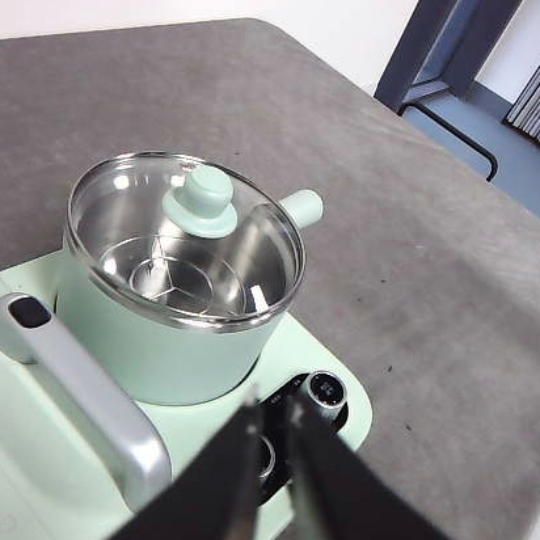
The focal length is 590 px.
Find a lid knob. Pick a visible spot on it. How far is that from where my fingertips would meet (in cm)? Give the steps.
Where the fingertips would meet: at (280, 414), depth ≈ 12.3 cm
Lid knob: at (197, 205), depth ≈ 36.1 cm
Ahead = object depth − fingertip depth = 36.1 − 12.3 = 23.8 cm
Right of the fingertips ≈ -4.9 cm
Down from the fingertips ≈ -7.0 cm
Distance = √(ahead² + right² + down²) = √(23.8² + (-4.9)² + (-7.0)²) = 25.3 cm
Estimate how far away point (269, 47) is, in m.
1.023
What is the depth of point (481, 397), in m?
0.592
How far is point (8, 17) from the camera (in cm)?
72.7
